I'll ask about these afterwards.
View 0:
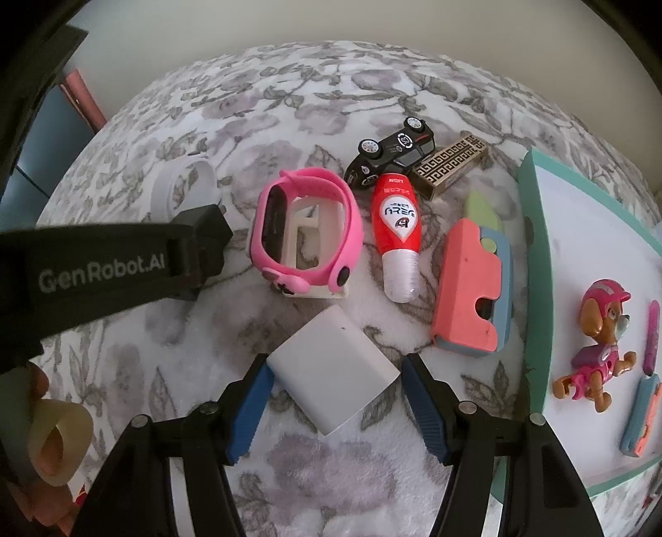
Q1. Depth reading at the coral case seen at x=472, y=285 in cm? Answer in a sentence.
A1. The depth is 11.0 cm.

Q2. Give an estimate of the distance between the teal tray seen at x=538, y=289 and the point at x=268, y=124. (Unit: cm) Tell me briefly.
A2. approx 25.0 cm

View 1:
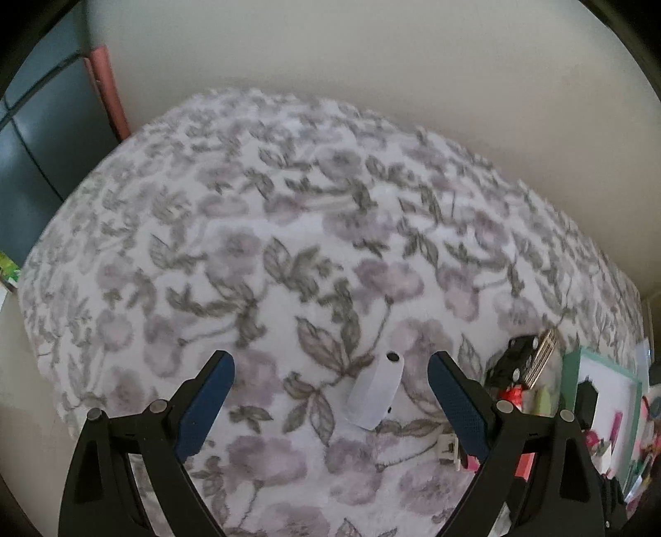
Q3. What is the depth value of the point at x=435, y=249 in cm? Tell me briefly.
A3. Looks like 25.6 cm.

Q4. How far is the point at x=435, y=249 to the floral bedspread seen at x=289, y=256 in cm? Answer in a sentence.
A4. The distance is about 15.4 cm.

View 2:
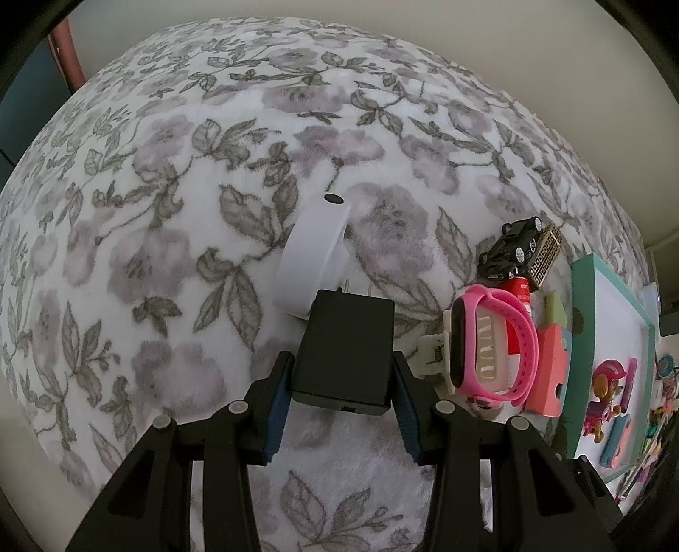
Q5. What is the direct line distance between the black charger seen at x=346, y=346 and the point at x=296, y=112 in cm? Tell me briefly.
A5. 19.5 cm or so.

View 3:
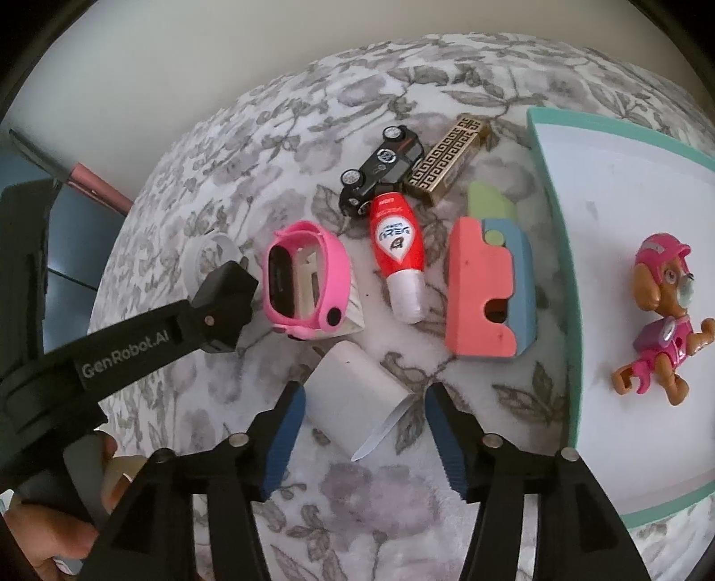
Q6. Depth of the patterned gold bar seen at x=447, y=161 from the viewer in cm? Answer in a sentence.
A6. It's about 14.5 cm away.

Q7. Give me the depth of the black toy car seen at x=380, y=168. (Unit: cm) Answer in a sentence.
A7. It's roughly 14.6 cm from the lens.

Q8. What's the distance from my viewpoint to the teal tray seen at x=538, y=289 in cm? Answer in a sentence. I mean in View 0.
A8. That's 10.8 cm.

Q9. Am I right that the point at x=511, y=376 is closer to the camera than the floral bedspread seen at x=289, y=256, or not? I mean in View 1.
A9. Yes

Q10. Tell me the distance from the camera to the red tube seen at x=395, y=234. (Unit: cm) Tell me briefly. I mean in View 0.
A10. Looks like 12.4 cm.

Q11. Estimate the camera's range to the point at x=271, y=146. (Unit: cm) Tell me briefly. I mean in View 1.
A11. Somewhere near 33.1 cm.

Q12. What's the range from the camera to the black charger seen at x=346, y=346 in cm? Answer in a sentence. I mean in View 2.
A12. I'd say 10.4 cm.

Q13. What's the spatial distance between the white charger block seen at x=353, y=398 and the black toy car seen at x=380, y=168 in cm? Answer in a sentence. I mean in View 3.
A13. They're about 12.7 cm apart.

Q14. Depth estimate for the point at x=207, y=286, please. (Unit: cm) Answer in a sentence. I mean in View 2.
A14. I'd say 13.8 cm.

